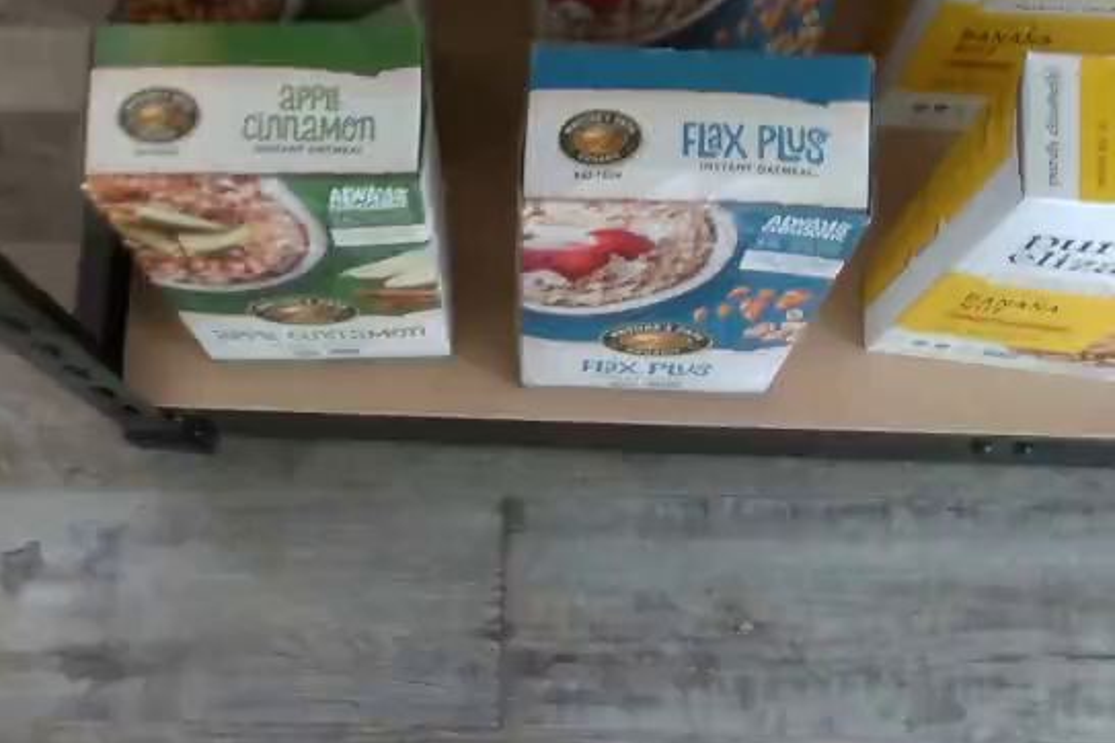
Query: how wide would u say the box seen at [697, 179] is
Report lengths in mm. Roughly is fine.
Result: 121 mm.
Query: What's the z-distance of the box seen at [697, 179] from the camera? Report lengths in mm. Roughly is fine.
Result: 439 mm.
